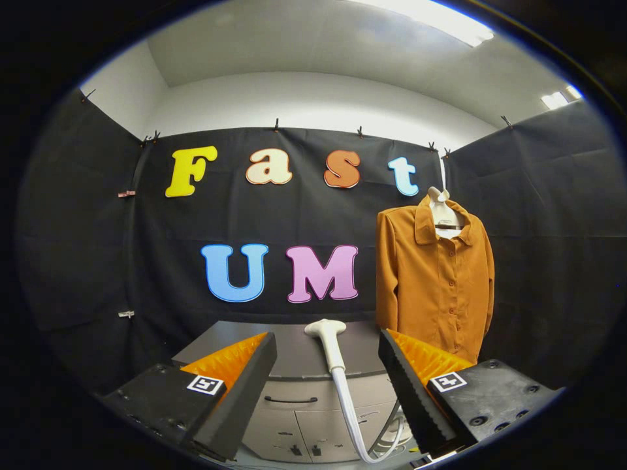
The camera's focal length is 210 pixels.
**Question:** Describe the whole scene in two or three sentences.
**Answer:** A fisheye view from a gripper shows an orange-brown button-up shirt on a hanger in front of black fabric hung around a room. Colourful letters on the fabric spell "Fast" and "UM". Below them, a white handheld device with a pale hose stands upright in front of a dark-topped cabinet, between the gripper's two jaws.

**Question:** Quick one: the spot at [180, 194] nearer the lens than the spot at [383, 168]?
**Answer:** Yes

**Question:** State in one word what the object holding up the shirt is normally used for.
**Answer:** Hanging

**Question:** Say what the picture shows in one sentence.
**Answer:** The picture shows a two-jawed gripper facing a white handheld device with a hose, with a hanging orange-brown shirt and colourful letters on black fabric behind it.

